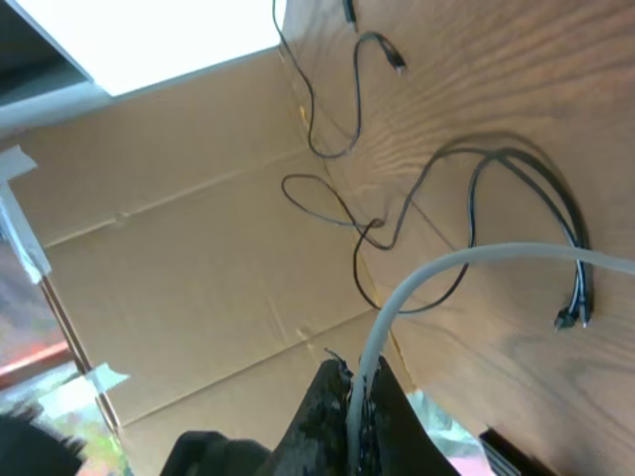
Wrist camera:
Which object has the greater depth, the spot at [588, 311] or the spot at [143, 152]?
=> spot at [143, 152]
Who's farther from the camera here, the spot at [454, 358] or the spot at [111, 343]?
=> spot at [111, 343]
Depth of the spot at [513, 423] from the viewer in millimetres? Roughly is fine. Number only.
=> 517
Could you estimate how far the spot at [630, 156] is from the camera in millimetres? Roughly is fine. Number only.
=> 223
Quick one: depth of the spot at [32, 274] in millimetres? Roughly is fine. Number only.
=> 844
